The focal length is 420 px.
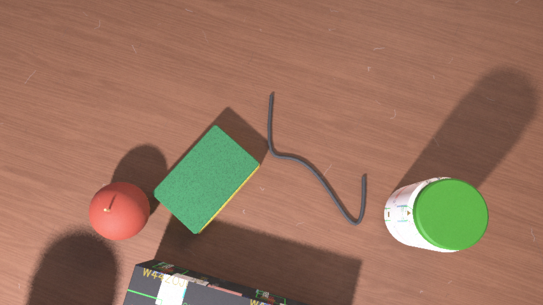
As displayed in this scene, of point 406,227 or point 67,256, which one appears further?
point 67,256

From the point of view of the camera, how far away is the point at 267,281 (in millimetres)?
490

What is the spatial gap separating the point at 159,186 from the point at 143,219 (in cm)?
4.2

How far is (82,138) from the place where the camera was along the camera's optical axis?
524 mm

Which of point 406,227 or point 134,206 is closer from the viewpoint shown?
point 406,227

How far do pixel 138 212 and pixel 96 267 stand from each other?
0.337 feet

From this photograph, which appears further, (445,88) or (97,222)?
(445,88)

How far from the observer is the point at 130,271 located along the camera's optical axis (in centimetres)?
49.6

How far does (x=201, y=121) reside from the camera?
523 millimetres

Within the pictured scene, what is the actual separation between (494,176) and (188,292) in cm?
37.8

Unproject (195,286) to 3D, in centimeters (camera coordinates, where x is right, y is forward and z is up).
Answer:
(-7.9, 43.1, -13.8)

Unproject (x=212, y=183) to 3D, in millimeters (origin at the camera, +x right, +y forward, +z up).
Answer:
(-69, 485, -36)

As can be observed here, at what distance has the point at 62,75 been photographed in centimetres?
53.9

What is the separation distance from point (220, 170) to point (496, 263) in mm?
337

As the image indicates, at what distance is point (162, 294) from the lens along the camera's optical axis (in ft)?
1.41

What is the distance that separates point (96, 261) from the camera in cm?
49.9

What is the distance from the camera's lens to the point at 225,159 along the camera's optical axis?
1.606 feet
